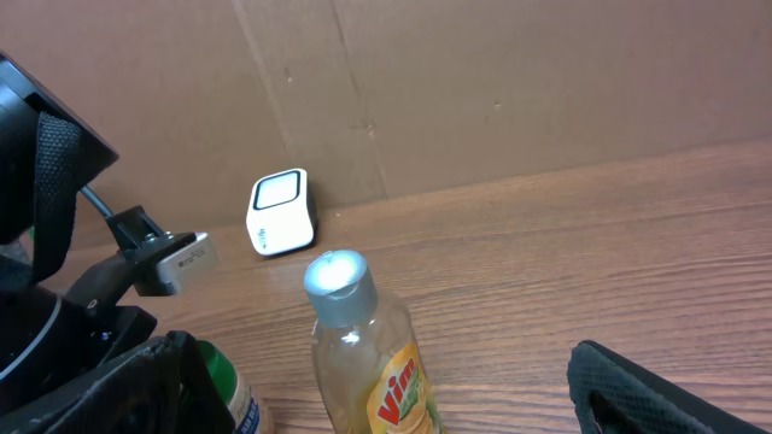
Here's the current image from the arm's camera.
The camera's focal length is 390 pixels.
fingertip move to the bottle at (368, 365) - left by 7 mm / down by 71 mm / forward by 67 mm
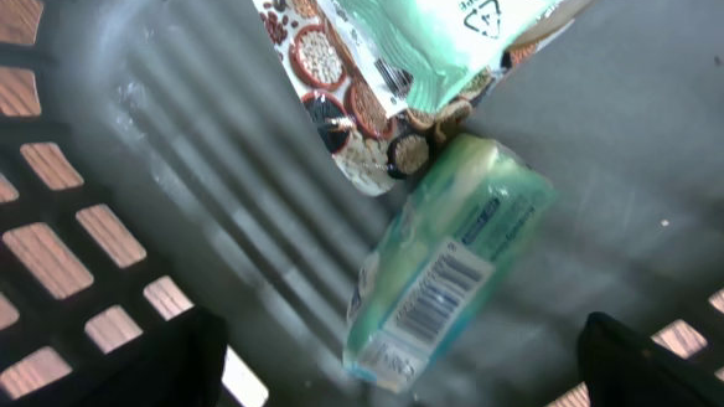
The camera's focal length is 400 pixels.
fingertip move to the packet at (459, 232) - right by 17 mm / up by 15 mm / forward by 19 mm
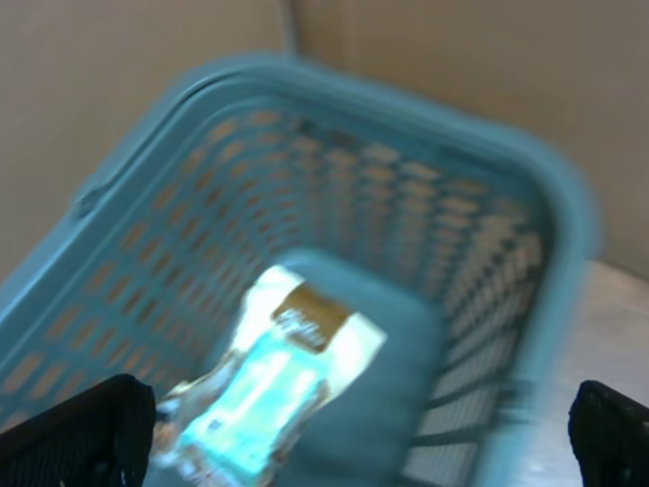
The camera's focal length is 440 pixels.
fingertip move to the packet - left by 111 mm / down by 243 mm / forward by 219 mm
